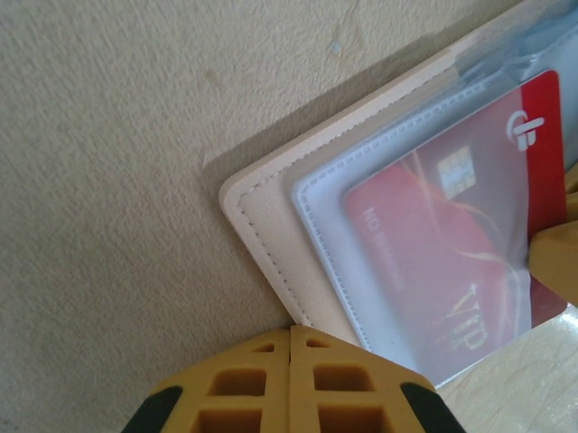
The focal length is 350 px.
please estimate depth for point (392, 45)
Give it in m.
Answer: about 0.073m
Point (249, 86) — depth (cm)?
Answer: about 6.5cm
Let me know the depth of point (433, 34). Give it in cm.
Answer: about 7.6cm
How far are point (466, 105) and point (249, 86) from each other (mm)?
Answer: about 48mm
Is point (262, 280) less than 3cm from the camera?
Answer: no
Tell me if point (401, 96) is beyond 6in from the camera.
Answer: no
